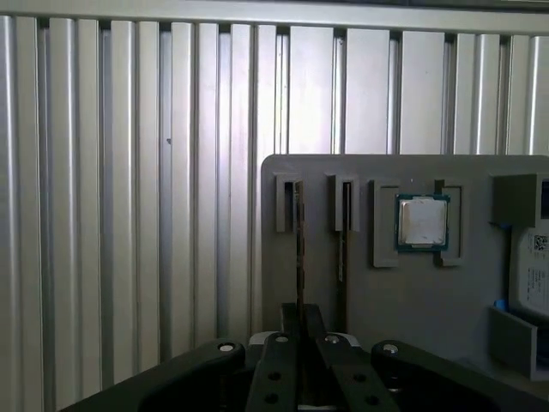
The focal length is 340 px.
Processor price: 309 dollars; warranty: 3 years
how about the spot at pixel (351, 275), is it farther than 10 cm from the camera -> yes
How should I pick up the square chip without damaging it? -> Hold it gently by its edges and avoid touching the contacts underneath.
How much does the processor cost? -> The processor costs 309 dollars.
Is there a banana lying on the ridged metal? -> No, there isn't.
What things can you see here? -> I can see a computer processor, thin boards standing in slots, a part with a label at the right edge, a grey holder, a ridged metal surface and a black gripper.
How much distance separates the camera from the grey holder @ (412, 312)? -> About 23 cm from the camera.
